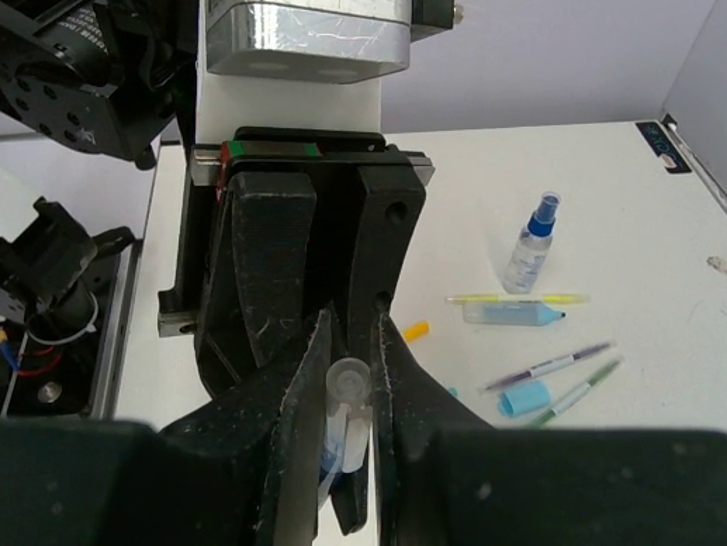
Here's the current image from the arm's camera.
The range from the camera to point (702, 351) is 532mm.
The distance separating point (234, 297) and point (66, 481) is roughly 152mm.
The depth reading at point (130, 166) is 675mm.
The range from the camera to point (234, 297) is 182mm.
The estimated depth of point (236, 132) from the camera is 153mm.
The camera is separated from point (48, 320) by 494mm.
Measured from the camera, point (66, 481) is 32mm away.
